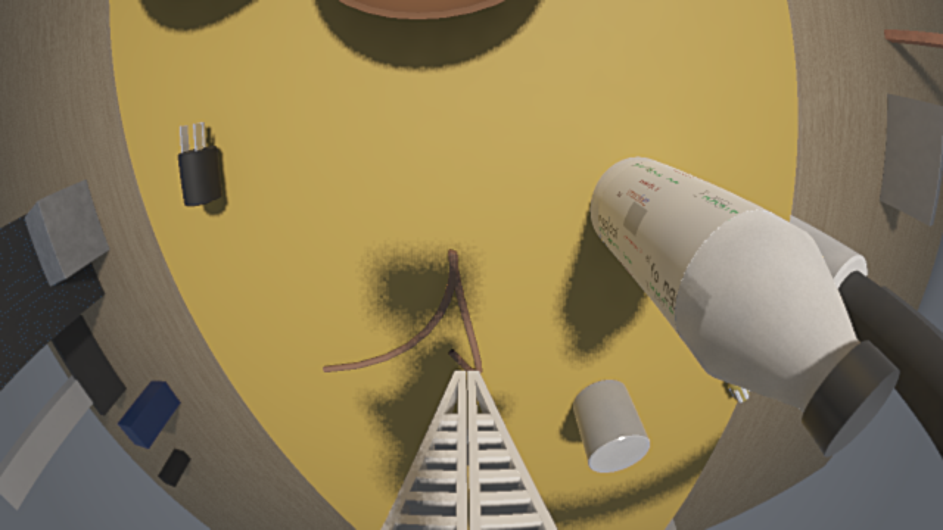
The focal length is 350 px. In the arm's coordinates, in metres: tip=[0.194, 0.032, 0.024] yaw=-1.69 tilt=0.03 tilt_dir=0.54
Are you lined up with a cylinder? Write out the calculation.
Cylinder: pixel (609, 427)
Where the gripper would land: (468, 269)
Error right in the image ≈ 0.099 m
Error up in the image ≈ -0.101 m
Image right, in the arm's axes = (cos(yaw), sin(yaw)) = (cos(-1.69), sin(-1.69)) = (-0.119, -0.993)
Image up, in the arm's axes = (-sin(yaw), cos(yaw)) = (0.993, -0.119)
Move = error right × image right + error up × image up = 0.099 × (-0.119, -0.993) + (-0.101) × (0.993, -0.119) = (-0.112, -0.086) m
Goal = tip + move = (0.194, 0.032) + (-0.112, -0.086) = (0.082, -0.054) m
Distance to move = √((-0.112)² + (-0.086)²) = 0.141 m
Lined up (within 0.02 m)? 0.141 ≥ 0.02, so no
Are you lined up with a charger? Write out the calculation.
Charger: pixel (198, 168)
Where the gripper would land: (468, 269)
Error right in the image ≈ -0.158 m
Error up in the image ≈ 0.079 m
Image right, in the arm's axes = (cos(yaw), sin(yaw)) = (cos(-1.69), sin(-1.69)) = (-0.119, -0.993)
Image up, in the arm's axes = (-sin(yaw), cos(yaw)) = (0.993, -0.119)
Move = error right × image right + error up × image up = -0.158 × (-0.119, -0.993) + 0.079 × (0.993, -0.119) = (0.097, 0.147) m
Goal = tip + move = (0.194, 0.032) + (0.097, 0.147) = (0.291, 0.179) m
Distance to move = √(0.097² + 0.147²) = 0.176 m
Lined up (within 0.02 m)? 0.176 ≥ 0.02, so no
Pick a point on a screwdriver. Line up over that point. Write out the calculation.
Screwdriver: pixel (738, 393)
Where the gripper would land: (468, 269)
Error right in the image ≈ 0.259 m
Error up in the image ≈ -0.127 m
Image right, in the arm's axes = (cos(yaw), sin(yaw)) = (cos(-1.69), sin(-1.69)) = (-0.119, -0.993)
Image up, in the arm's axes = (-sin(yaw), cos(yaw)) = (0.993, -0.119)
Move = error right × image right + error up × image up = 0.259 × (-0.119, -0.993) + (-0.127) × (0.993, -0.119) = (-0.157, -0.242) m
Goal = tip + move = (0.194, 0.032) + (-0.157, -0.242) = (0.037, -0.210) m
Distance to move = √((-0.157)² + (-0.242)²) = 0.288 m
Lined up already (within 0.02 m)? 0.288 ≥ 0.02, so no
